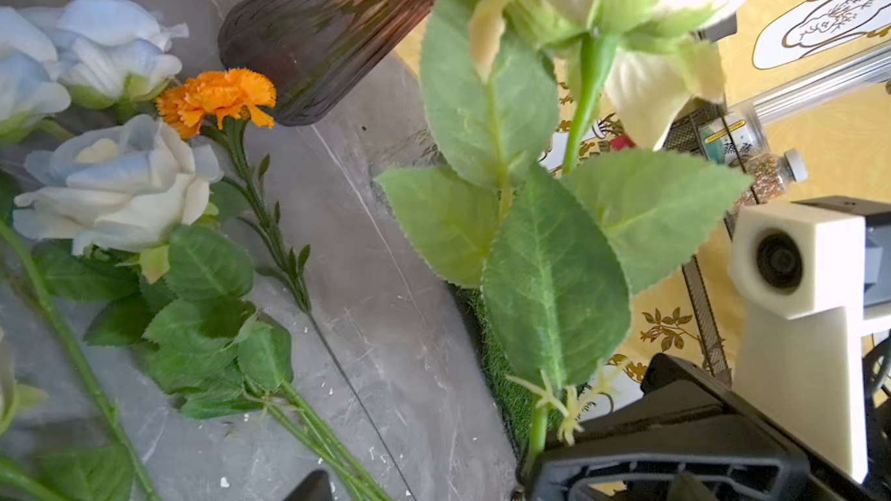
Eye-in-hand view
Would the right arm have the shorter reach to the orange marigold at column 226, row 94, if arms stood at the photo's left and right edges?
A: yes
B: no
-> B
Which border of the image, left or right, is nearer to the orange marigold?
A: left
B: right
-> A
